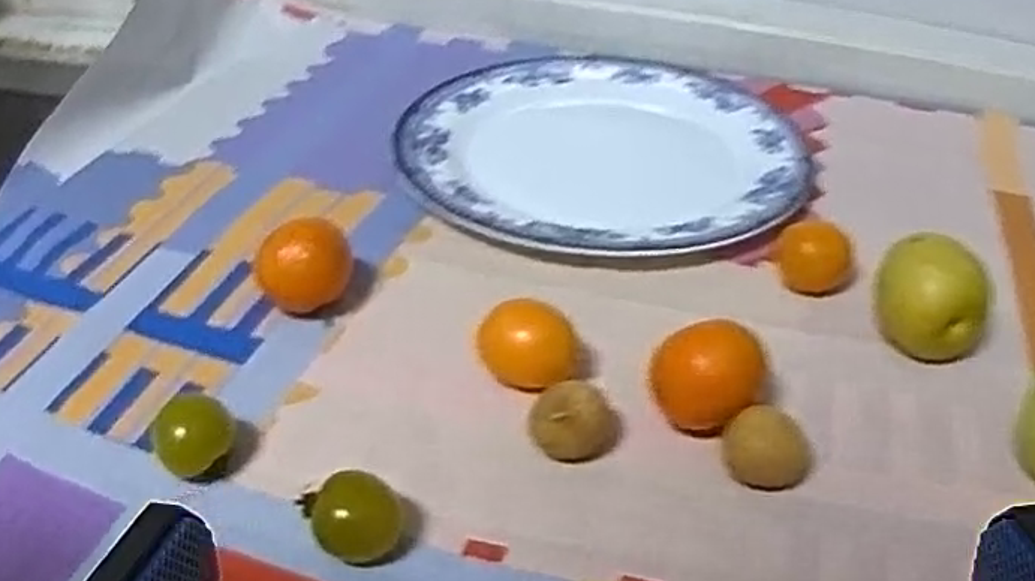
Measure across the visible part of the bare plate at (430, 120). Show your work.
Real size ~ 21.3 cm
Opposite edges: (393, 149), (814, 174)
Size in the image = sqrt((814 - 393)**2 + (174 - 149)**2) = 422 px
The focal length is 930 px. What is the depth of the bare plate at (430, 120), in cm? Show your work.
Depth = focal length * real size / size in the image = 930 * 21.3 / 422 = 46.9 cm
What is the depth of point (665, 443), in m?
0.312
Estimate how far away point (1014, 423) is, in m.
0.325
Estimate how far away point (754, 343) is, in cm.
30.9
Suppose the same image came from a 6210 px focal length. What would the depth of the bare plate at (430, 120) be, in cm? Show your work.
Depth = focal length * real size / size in the image = 6210 * 21.3 / 422 = 313.4 cm
